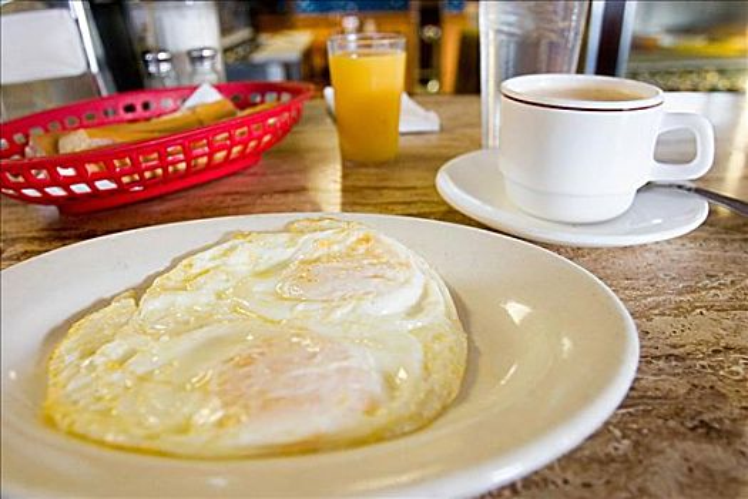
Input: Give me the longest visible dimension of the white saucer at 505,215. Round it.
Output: 14 centimeters
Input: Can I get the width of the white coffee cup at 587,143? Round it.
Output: 7 centimeters
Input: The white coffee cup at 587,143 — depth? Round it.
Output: 40 centimeters
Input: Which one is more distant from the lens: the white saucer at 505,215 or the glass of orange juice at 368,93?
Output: The glass of orange juice
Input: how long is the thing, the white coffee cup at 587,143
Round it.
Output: 11 centimeters
